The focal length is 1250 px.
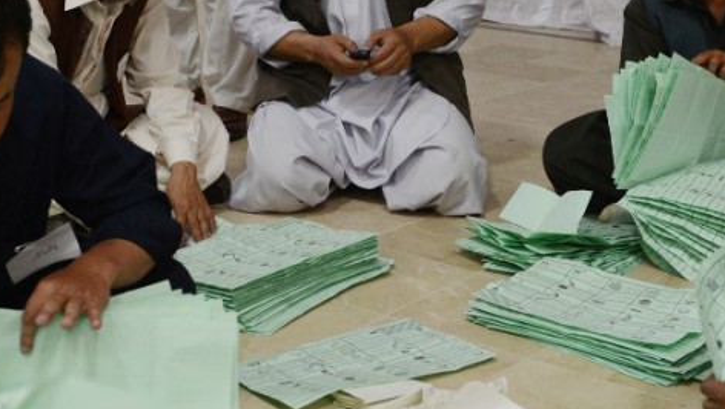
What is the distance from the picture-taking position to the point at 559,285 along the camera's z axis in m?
2.56

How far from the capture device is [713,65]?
2.73 metres

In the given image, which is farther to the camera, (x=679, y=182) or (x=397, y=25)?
(x=397, y=25)

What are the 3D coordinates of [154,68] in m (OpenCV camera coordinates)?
(-0.51, -0.33, 3.10)

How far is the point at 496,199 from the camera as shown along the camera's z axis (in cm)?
329

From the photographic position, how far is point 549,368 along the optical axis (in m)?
2.24

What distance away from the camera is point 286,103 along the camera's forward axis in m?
3.35

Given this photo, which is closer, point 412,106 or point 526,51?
point 412,106

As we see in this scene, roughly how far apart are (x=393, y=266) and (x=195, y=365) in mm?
1108

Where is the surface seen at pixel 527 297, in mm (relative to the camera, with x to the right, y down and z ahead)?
(331, 186, 2490)

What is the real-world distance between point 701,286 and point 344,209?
63.1 inches

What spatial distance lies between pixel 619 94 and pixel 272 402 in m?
1.11

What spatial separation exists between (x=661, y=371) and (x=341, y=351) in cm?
58

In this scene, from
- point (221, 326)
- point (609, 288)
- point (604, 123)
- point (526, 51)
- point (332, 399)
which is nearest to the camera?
point (221, 326)

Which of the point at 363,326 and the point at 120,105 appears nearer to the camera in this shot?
the point at 363,326

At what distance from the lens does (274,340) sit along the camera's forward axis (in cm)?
240

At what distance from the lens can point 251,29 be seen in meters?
3.27

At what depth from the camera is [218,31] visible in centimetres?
429

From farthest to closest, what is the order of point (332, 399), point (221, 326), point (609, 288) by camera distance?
point (609, 288) > point (332, 399) > point (221, 326)

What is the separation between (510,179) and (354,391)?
59.0 inches

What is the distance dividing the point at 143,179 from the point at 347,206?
52.9 inches

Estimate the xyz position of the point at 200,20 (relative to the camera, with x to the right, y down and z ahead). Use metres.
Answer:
(-0.47, -0.54, 3.69)

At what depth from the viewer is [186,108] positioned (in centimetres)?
308
